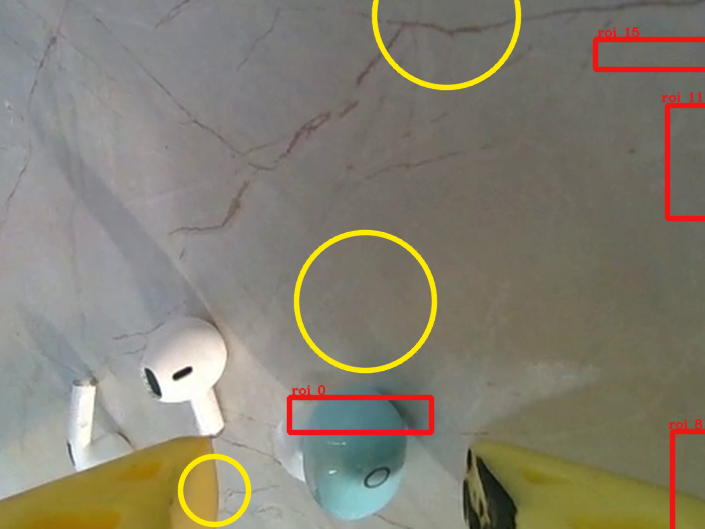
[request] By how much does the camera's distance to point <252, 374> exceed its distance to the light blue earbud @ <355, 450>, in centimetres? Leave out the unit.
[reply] 3.5
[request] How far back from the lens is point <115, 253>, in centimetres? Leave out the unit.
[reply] 14.0
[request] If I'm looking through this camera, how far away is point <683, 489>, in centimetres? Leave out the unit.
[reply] 7.3
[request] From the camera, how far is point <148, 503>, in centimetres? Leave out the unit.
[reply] 7.0
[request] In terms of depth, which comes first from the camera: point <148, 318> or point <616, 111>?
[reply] point <616, 111>
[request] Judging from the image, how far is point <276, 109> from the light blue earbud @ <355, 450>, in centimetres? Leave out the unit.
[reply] 4.8
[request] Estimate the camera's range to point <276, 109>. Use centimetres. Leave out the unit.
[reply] 8.8
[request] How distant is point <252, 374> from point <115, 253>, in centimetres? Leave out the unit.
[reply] 4.4
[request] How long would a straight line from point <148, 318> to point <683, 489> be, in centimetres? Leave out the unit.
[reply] 11.0
